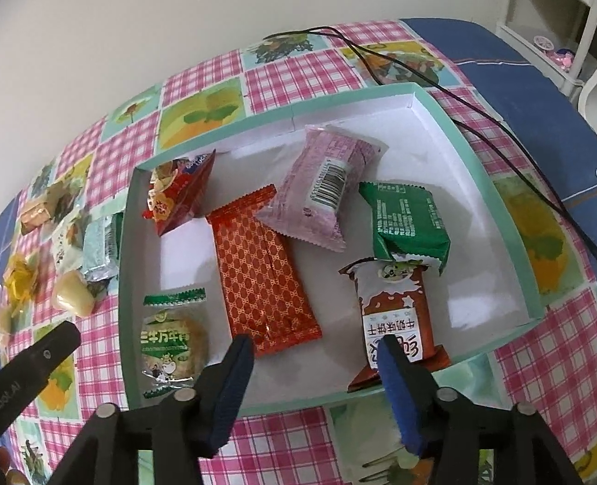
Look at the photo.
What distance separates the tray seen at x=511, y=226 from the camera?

0.152 metres

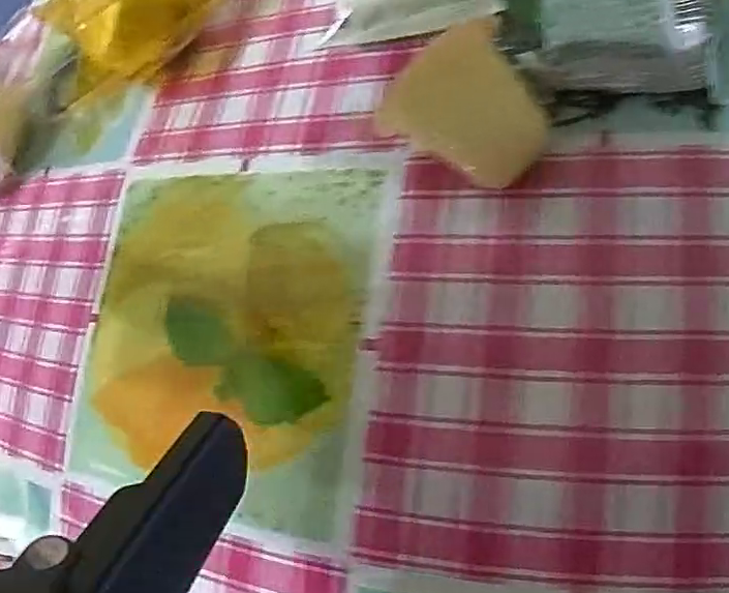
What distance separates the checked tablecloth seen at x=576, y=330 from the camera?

0.159 metres

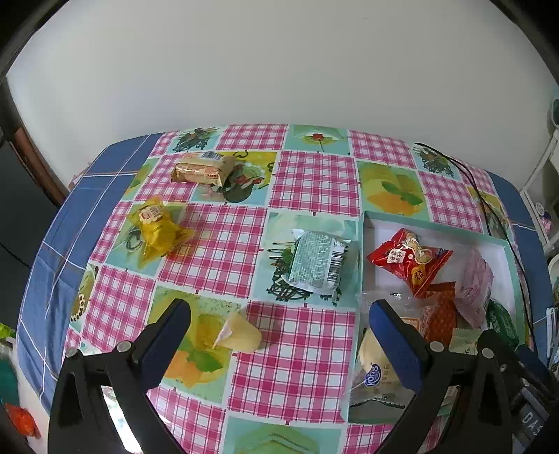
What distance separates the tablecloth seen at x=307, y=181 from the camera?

0.299 metres

